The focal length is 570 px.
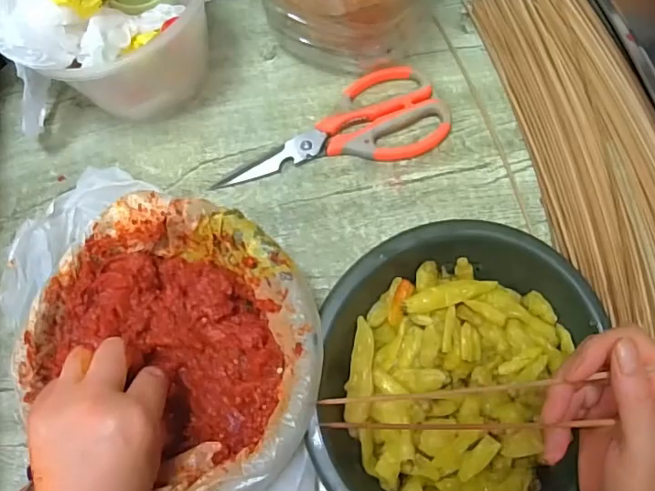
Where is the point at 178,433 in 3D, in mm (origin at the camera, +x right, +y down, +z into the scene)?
(-99, 129, 362)

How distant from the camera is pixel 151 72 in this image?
1.357 ft

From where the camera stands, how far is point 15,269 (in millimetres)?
403

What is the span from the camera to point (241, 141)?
1.571 feet

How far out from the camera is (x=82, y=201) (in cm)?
42.7

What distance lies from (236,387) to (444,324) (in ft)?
0.480

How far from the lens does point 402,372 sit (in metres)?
0.373

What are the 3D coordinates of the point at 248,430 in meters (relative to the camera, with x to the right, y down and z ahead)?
(-0.048, 0.118, 0.344)

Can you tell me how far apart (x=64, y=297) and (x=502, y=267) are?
12.42 inches

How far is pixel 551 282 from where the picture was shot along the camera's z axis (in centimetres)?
36.5

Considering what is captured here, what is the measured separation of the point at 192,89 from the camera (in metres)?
0.489

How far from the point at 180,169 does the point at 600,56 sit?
41.4 cm

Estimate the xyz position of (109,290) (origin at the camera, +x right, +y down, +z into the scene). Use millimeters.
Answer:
(-155, 32, 379)

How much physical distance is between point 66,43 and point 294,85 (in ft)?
0.669

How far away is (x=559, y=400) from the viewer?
273mm

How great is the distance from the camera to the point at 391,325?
0.380 m

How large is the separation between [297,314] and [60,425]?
6.23 inches

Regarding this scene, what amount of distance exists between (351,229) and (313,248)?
0.034 meters
